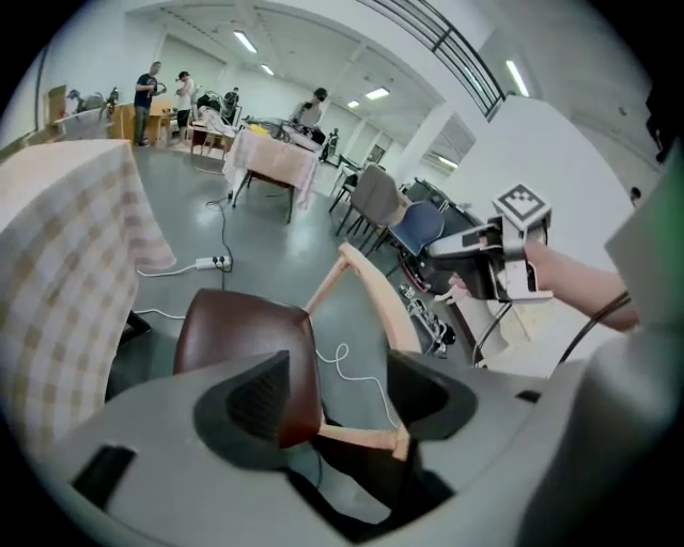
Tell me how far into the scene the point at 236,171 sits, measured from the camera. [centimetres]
102.7
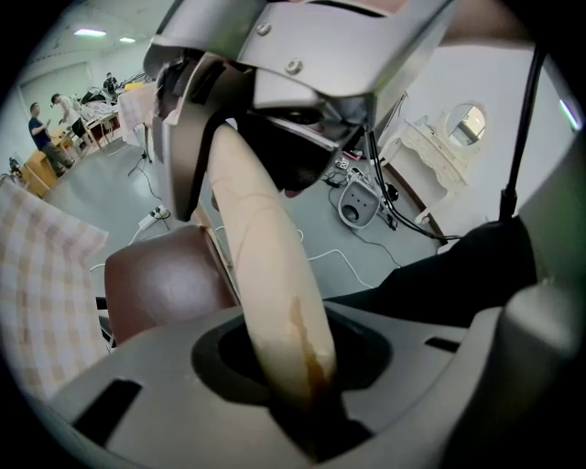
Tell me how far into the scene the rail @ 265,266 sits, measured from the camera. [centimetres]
6.3
